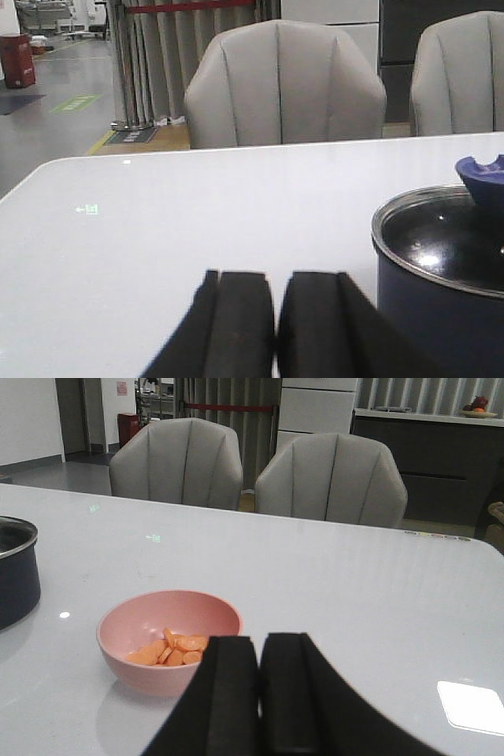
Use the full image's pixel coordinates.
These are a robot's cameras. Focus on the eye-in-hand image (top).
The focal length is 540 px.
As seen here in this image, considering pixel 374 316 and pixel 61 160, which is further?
pixel 61 160

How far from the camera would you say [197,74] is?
1261 millimetres

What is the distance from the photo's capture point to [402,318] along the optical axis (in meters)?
0.361

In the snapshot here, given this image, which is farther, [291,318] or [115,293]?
[115,293]

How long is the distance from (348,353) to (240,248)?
490 millimetres

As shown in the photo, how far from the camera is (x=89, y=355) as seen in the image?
426 mm

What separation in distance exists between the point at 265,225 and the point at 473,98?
0.892 m

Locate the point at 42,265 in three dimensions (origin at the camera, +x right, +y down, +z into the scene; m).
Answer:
(-0.211, 0.077, 0.566)

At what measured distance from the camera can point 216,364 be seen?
83mm

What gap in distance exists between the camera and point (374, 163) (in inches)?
31.72

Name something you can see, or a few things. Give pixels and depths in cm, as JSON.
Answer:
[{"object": "pot", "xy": [481, 326], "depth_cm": 31.6}]

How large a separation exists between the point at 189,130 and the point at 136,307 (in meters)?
0.800

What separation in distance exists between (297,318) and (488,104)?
1367 mm

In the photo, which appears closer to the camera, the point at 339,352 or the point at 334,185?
the point at 339,352

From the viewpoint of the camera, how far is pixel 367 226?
602 mm

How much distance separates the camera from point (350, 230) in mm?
596

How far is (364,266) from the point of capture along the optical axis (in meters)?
0.520

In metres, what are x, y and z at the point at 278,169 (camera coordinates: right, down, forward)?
(0.039, -0.029, 0.806)
